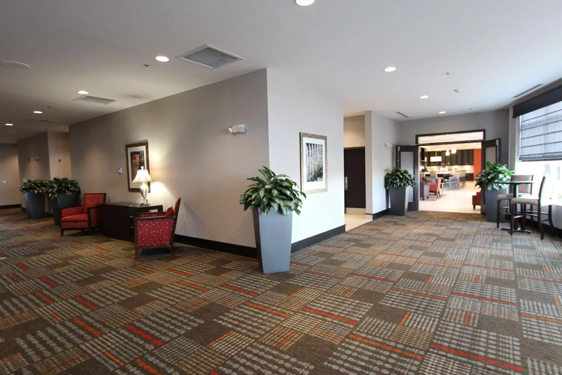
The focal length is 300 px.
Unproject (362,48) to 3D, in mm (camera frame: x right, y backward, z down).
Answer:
(1017, -3799, -1743)

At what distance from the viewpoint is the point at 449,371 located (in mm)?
2002

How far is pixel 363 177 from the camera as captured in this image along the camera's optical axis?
28.7ft

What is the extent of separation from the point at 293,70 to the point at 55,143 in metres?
9.31

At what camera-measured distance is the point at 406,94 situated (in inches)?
250

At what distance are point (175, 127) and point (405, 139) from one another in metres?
7.36

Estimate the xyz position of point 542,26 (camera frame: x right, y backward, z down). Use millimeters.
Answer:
(2874, -3324, -1762)

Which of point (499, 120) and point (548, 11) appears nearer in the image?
point (548, 11)

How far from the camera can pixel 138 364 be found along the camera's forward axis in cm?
216

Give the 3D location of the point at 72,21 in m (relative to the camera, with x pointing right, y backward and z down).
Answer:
(-2.04, -2.95, -1.61)

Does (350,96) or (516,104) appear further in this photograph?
(516,104)

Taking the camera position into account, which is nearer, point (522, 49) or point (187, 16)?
point (187, 16)

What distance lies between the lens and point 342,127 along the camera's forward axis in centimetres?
645

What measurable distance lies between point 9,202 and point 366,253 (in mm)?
15277

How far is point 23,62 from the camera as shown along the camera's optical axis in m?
3.95

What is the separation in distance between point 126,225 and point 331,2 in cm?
547

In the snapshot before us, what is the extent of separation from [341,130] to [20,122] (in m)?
8.44

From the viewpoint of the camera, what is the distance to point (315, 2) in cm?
272

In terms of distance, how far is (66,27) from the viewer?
305 cm

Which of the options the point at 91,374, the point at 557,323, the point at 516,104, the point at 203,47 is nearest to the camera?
the point at 91,374

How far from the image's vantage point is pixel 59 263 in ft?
15.4

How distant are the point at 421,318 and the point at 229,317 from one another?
5.70 ft

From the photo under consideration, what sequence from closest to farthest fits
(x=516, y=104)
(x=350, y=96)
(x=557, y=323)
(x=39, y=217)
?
(x=557, y=323) → (x=350, y=96) → (x=516, y=104) → (x=39, y=217)
